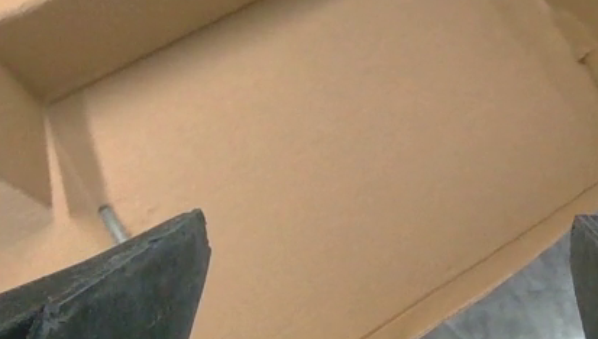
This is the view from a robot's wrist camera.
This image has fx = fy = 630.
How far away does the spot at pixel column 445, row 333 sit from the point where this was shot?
About 295 mm
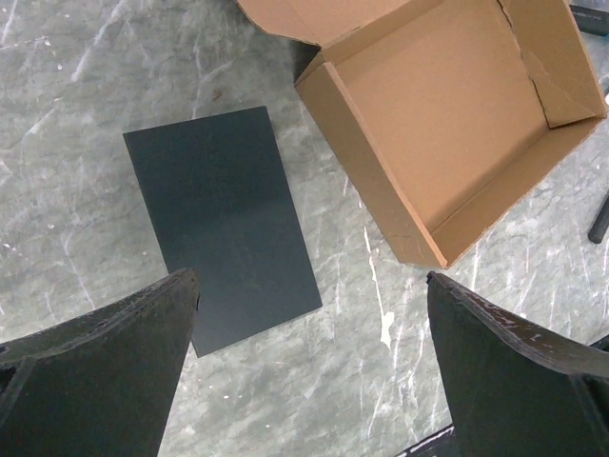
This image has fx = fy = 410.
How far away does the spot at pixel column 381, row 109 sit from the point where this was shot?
About 366 mm
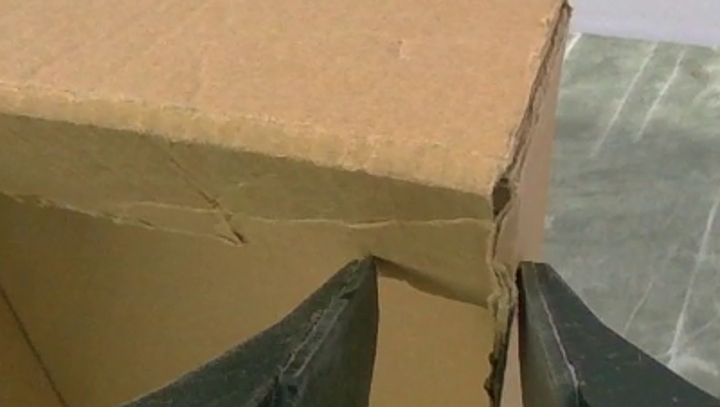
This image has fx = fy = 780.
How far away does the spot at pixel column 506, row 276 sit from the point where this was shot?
About 134 mm
